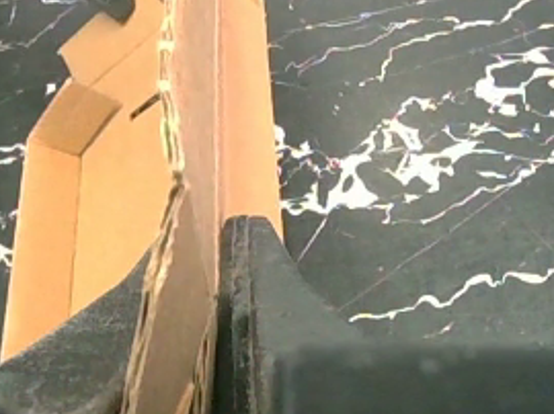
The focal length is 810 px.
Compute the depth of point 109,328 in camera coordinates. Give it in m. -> Somewhere near 0.091 m.
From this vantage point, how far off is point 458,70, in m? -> Close to 0.387 m.
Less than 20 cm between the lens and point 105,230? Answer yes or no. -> No
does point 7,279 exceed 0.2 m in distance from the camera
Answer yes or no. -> Yes
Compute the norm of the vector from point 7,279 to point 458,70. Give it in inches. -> Best guess: 9.2 in.
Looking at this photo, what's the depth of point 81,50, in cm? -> About 40.2 cm.
